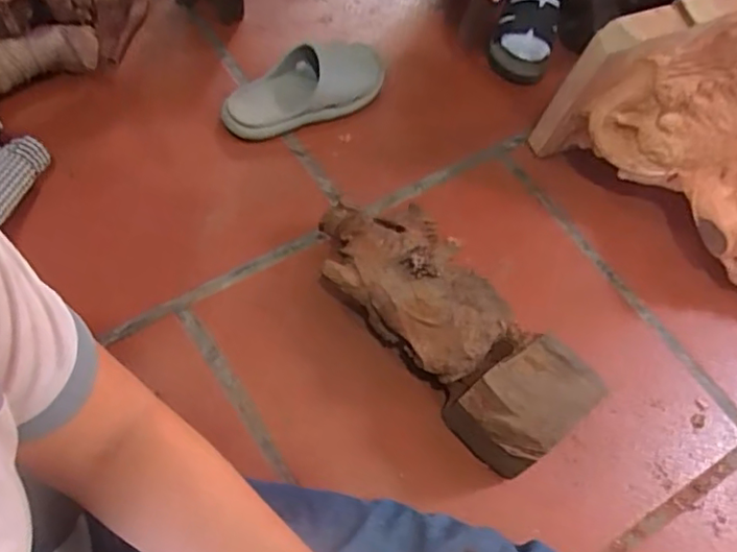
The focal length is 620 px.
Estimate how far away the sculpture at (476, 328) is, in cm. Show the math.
Opposite edges: (329, 207), (562, 439)
Real size across the line of sight ≈ 39.1 cm
Apparent size = √((562 - 329)² + (439 - 207)²) = 329 px
Depth = focal length · real size / apparent size = 620 · 39.1 / 329 = 73.7 cm
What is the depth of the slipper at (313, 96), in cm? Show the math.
Opposite edges: (221, 111), (383, 63)
Real size across the line of sight ≈ 24.5 cm
Apparent size = √((383 - 221)² + (111 - 63)²) = 169 px
Depth = focal length · real size / apparent size = 620 · 24.5 / 169 = 89.9 cm
